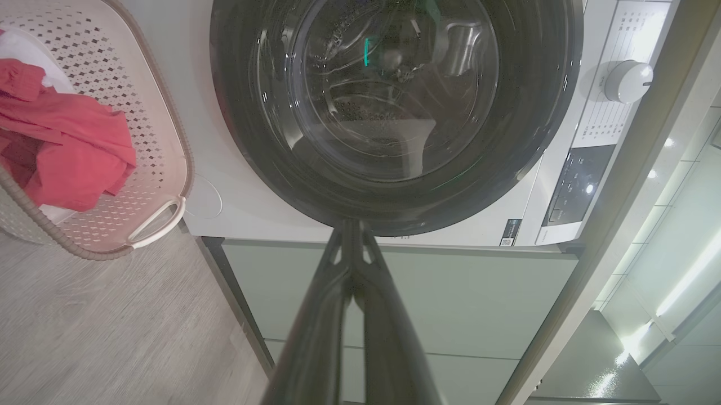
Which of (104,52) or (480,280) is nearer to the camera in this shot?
(104,52)

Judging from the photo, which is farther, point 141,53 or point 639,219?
point 639,219

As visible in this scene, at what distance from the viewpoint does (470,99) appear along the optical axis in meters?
0.412

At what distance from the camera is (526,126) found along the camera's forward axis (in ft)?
1.259

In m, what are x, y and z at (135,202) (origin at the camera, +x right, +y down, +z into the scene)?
(-0.366, -0.017, 0.436)

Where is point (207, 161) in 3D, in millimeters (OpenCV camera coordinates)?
(-294, -99, 522)

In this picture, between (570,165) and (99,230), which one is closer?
(99,230)

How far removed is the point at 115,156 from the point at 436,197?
49.6 centimetres

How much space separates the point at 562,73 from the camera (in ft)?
1.106

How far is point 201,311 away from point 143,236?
0.439 metres

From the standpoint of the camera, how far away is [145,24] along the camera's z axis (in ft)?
1.303

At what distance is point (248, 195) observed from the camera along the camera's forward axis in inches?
21.84

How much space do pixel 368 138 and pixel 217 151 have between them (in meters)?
0.279

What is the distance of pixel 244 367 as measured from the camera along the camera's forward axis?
0.950 m

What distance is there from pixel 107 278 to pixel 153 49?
0.401m

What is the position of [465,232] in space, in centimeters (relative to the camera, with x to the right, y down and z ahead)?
(20.6, 3.7, 54.3)

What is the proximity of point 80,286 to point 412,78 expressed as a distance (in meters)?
0.637

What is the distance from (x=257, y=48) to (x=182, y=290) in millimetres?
589

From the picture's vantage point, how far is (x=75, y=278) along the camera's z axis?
16.67 inches

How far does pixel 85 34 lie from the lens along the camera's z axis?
0.349 m

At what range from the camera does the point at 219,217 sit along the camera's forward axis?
601 millimetres

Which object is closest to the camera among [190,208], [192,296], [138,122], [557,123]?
[557,123]

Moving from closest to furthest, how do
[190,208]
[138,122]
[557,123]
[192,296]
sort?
[557,123] → [138,122] → [190,208] → [192,296]
